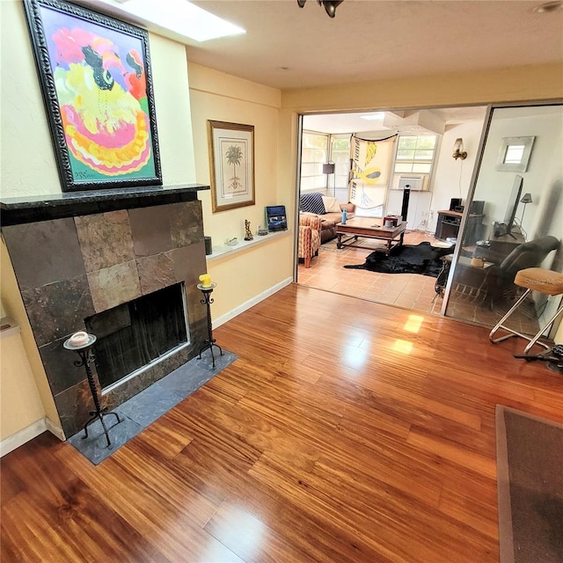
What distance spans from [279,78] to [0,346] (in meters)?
3.06

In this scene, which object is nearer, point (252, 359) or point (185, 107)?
point (185, 107)

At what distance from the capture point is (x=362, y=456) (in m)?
1.82

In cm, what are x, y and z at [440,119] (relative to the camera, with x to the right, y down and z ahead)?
(307, -313, 603)

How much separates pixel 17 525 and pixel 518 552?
2.29 m

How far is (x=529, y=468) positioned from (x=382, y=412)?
820 mm

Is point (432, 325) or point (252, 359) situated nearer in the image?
point (252, 359)

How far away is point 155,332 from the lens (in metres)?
2.43

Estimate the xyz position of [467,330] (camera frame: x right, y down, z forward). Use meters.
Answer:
(1.93, 0.51, 3.24)

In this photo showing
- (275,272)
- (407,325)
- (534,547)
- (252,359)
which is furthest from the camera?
(275,272)

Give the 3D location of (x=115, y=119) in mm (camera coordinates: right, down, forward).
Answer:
(-996, -975, 1874)

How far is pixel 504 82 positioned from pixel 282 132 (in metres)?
2.18

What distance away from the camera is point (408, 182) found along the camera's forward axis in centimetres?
775

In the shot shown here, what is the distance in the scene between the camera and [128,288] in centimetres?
209

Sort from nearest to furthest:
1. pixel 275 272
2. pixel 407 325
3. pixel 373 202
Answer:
pixel 407 325
pixel 275 272
pixel 373 202

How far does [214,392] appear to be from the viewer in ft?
7.60

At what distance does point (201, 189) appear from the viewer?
2373 millimetres

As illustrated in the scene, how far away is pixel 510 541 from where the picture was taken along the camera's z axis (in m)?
1.42

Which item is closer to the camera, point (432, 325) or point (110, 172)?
point (110, 172)

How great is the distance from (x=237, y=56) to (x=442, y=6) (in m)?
1.44

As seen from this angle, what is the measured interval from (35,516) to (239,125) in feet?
10.7

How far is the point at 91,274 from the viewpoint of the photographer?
72.9 inches

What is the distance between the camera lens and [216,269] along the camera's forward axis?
121 inches
